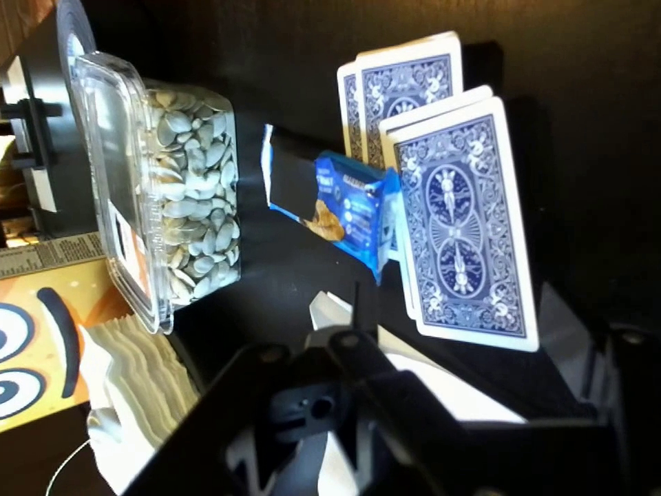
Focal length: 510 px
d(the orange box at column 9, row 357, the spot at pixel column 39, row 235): 1.064 m
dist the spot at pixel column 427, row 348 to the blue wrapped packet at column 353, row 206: 0.080 m
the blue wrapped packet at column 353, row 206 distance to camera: 0.239 m
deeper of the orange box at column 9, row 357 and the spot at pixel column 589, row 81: the orange box at column 9, row 357
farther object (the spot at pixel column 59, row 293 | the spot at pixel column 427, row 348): the spot at pixel column 59, row 293
